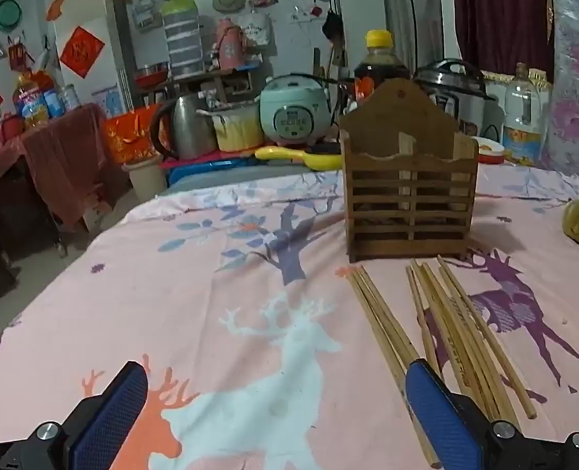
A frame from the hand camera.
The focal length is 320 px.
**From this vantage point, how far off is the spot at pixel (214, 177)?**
Around 0.81 m.

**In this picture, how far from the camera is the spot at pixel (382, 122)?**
Around 0.34 m.

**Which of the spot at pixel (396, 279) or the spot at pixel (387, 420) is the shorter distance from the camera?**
The spot at pixel (387, 420).

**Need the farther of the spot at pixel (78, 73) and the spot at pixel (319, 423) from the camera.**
The spot at pixel (78, 73).

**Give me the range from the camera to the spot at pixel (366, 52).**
Around 1.96 m.

